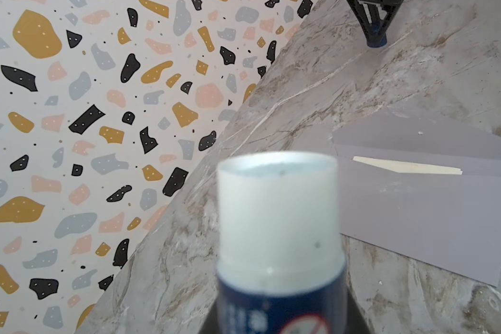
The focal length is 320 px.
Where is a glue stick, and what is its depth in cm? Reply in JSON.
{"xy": [281, 301], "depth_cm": 5.4}
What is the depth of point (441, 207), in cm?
31.3
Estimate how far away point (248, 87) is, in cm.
73.9
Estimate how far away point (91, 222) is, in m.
0.561
